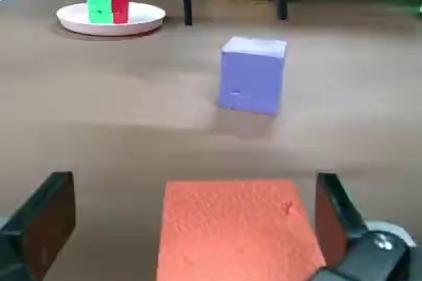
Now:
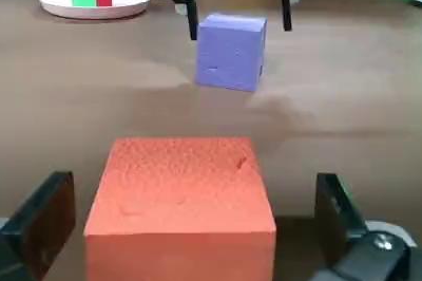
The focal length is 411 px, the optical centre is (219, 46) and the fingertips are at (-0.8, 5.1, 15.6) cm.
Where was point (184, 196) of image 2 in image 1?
[242, 244]
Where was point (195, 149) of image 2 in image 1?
[244, 193]
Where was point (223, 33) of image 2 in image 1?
[246, 58]
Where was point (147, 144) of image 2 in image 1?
[197, 188]
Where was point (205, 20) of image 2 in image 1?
[227, 44]
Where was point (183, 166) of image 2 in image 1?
[235, 212]
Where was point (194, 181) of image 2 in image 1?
[248, 228]
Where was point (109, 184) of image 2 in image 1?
[170, 232]
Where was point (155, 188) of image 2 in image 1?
[213, 236]
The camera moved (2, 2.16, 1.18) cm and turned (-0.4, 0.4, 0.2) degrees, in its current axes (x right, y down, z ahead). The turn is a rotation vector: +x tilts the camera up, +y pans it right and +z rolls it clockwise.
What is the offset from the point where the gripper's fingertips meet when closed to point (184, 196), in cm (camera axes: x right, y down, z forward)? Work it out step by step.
Match in image 1: (242, 244)
Lens distortion: small
Corrected for the turn = (242, 244) rotated by (0.4, -0.4, -0.2) degrees = (240, 240)
Parallax in x = 240 - 184 = 56 px
Pixels from centre = 240 - 219 = 21 px
Depth = (focal length * move right - pixels from centre * move ahead) / parallax = (411 * 2 - 21 * 1.18) / 56 = (822 - 24.78) / 56 = 797.22 / 56 = 14.2 cm
Right of the camera = (x - centre x) * depth / focal length = (184 - 219) * 14.2 / 411 = -1.2 cm
Down from the camera = (y - centre y) * depth / focal length = (196 - 46) * 14.2 / 411 = 5.2 cm
From the fingertips = (right, down, depth) - fingertips = (-1.2, 5.2, 14.2) - (-0.8, 5.1, 15.6) = (-0.4, 0.1, -1.4) cm
Is that point where the fingertips would close? yes
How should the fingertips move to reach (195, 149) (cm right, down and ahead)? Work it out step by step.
Match in image 1: (244, 193)
Lens distortion: small
Corrected for the turn = (244, 193) rotated by (0.4, -0.4, -0.2) degrees = (242, 190)
Parallax in x = 242 - 195 = 47 px
Pixels from centre = 242 - 219 = 23 px
Depth = (focal length * move right - pixels from centre * move ahead) / parallax = (411 * 2 - 23 * 1.18) / 47 = (822 - 27.14) / 47 = 794.86 / 47 = 16.9 cm
Right of the camera = (x - centre x) * depth / focal length = (195 - 219) * 16.9 / 411 = -1.0 cm
Down from the camera = (y - centre y) * depth / focal length = (149 - 46) * 16.9 / 411 = 4.2 cm
From the fingertips = (right, down, depth) - fingertips = (-1.0, 4.2, 16.9) - (-0.8, 5.1, 15.6) = (-0.2, -0.9, 1.3) cm
Is that point where the fingertips would close? maybe
